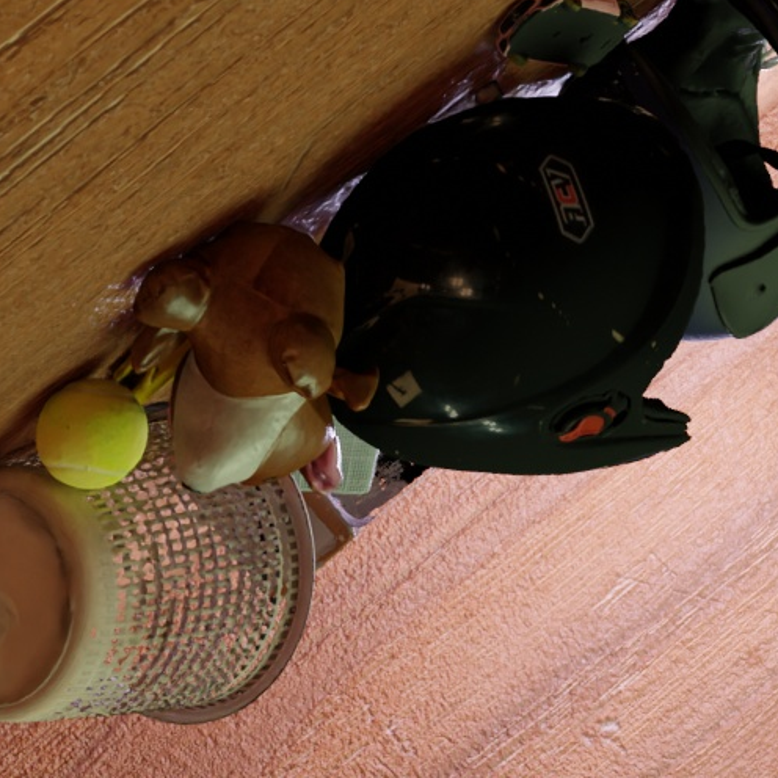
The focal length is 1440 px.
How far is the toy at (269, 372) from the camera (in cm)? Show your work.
Opposite edges: (254, 222), (254, 481)
Real size ~ 15.0 cm
Apparent size = 481 - 222 = 259 px
Distance from the camera = focal length * real size / apparent size = 1440 * 15.0 / 259 = 83.4 cm
